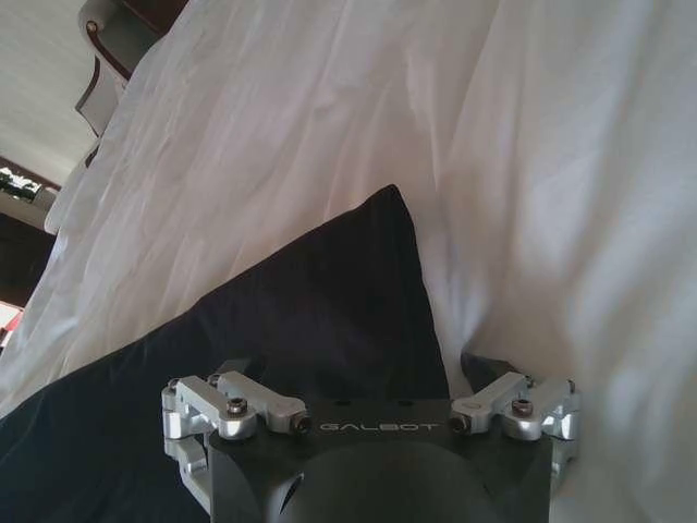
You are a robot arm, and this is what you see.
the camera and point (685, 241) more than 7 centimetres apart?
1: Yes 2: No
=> 1: Yes
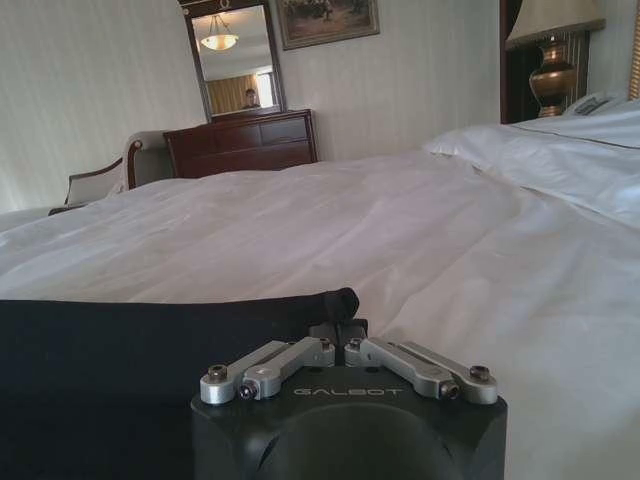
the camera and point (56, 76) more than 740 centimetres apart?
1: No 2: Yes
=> 1: No
